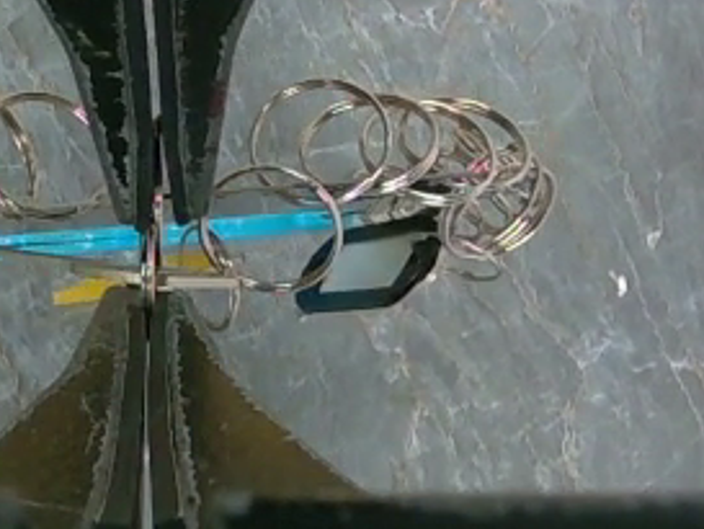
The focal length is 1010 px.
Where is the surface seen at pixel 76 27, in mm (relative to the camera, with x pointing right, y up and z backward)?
(-29, 25, -103)

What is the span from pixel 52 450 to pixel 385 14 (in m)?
0.317

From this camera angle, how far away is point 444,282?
0.386m

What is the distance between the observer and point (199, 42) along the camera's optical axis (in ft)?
0.356

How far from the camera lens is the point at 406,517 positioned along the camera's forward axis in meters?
0.036

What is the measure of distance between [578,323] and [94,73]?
0.325 metres

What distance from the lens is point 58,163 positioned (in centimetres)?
32.3

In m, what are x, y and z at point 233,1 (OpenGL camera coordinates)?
(-0.012, 0.028, -0.104)

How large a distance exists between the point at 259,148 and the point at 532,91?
0.389 ft

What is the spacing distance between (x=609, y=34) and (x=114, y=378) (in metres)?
0.362

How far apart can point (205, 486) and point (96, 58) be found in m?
0.051

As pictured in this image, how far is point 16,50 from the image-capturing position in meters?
0.319

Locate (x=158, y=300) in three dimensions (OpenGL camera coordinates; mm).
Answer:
(-27, -5, -140)

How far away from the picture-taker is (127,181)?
0.430 ft

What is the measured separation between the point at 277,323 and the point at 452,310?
2.74 inches

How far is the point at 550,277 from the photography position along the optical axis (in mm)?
407

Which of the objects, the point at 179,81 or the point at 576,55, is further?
the point at 576,55

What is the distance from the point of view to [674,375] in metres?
0.429

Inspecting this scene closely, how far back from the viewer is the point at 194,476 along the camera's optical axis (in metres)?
0.084
